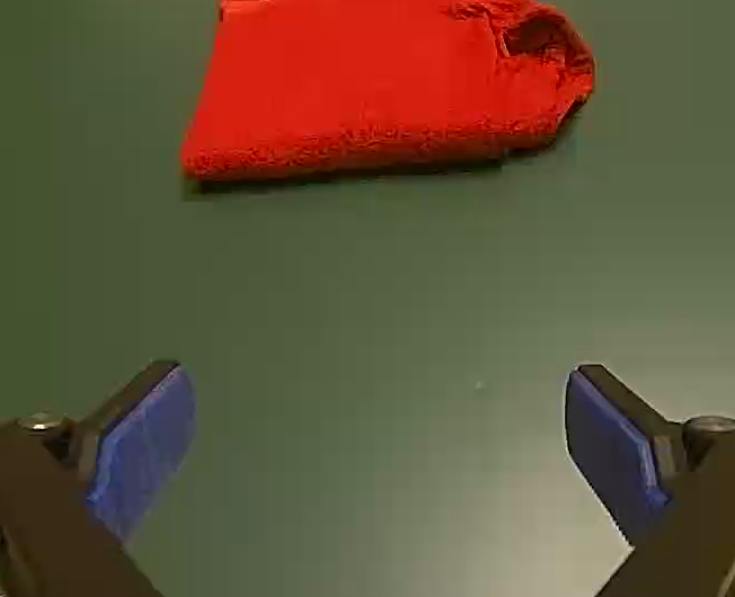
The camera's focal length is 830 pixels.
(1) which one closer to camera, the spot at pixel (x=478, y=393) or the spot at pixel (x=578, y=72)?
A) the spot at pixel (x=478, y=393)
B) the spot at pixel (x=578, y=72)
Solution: A) the spot at pixel (x=478, y=393)
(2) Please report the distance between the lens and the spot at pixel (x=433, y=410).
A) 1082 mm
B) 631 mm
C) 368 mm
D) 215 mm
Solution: C) 368 mm
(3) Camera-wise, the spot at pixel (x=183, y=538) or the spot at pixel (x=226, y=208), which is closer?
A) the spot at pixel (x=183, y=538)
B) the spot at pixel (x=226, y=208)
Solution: A) the spot at pixel (x=183, y=538)
